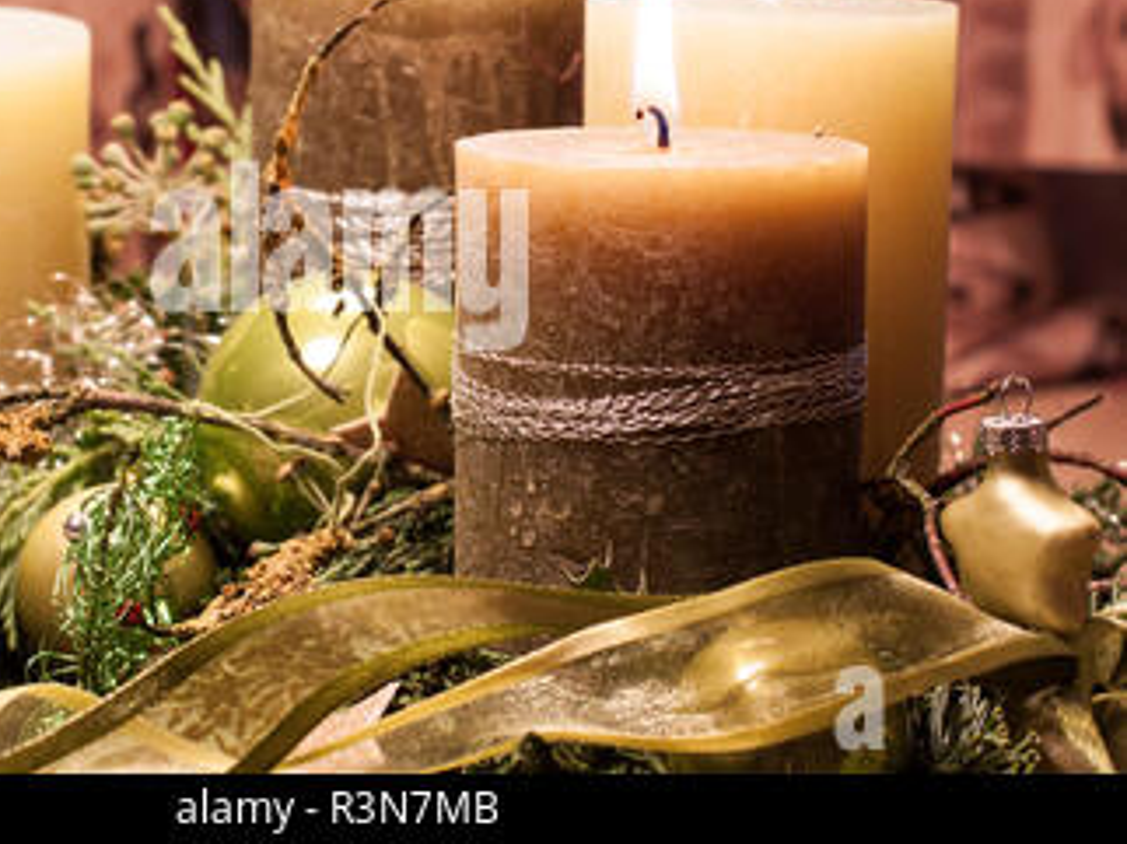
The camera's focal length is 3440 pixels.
1. Is the cedar sprig located at (127,565) more than 50 millimeters in width?
no
2. Estimate the real-world distance between the cedar sprig located at (127,565) and the olive green candle located at (414,47). Answer in millimeters. A rough figure will do. Just the number.
154
3. Camera distance of the olive green candle located at (414,47) in millimeters? A rough figure will do. Just the number.
733
4. What distance is the gold ribbon located at (547,688) from the camera at in millimeters? A rough figure will do. Just the number.
562
5. What gripper opening do I need for the brown candle located at (659,355) in millimeters? A rough figure will do. Just the number.
70
6. Estimate the actual length of the twine cord on candle located at (656,400). Answer in millimeters. A rough figure will do. Just the number.
68
